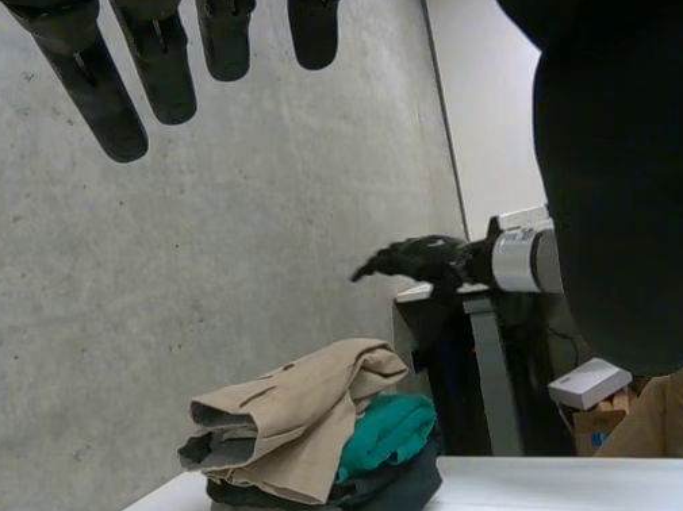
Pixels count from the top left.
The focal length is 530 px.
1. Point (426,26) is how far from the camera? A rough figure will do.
2.68 m
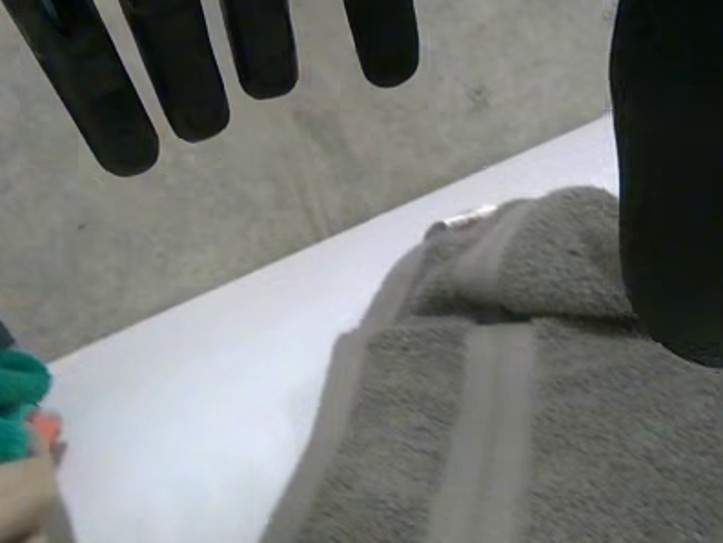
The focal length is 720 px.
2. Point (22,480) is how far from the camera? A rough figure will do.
0.29 m
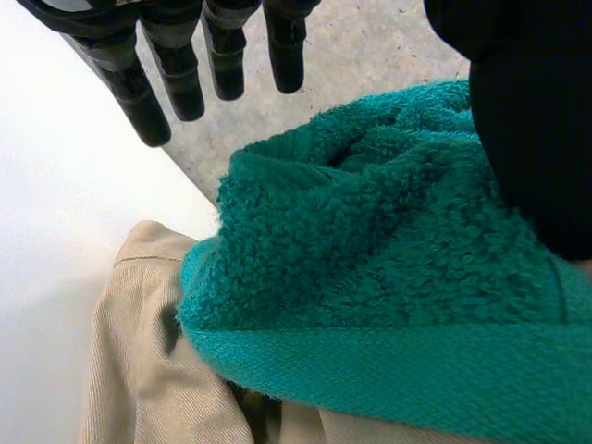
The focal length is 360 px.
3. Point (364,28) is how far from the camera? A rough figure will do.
0.43 m
